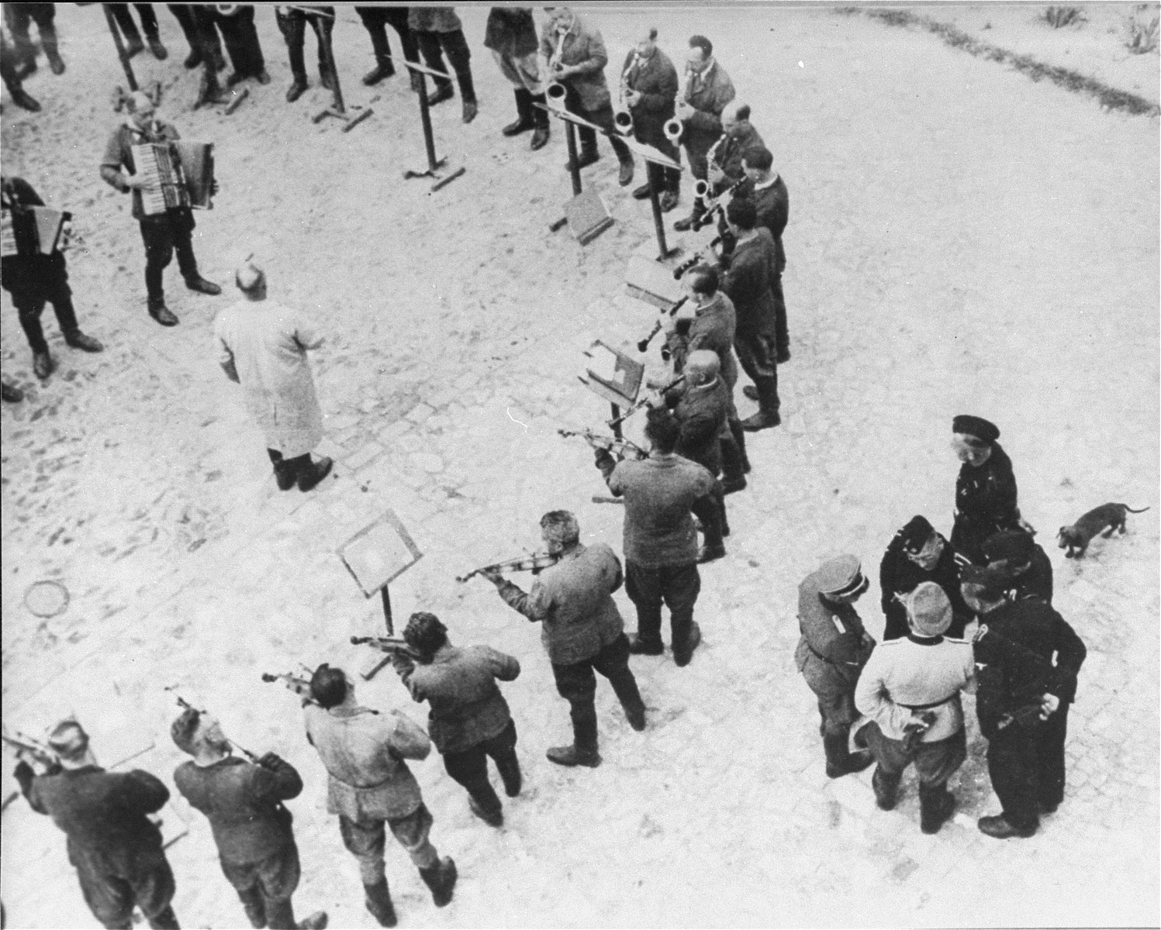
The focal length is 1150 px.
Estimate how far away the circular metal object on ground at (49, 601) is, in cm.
835.2
